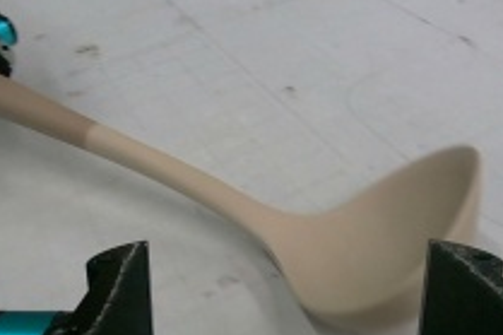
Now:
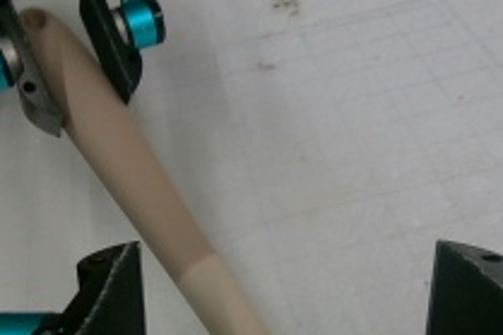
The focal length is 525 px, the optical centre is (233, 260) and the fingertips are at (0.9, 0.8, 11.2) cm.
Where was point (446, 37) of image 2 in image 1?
[207, 55]
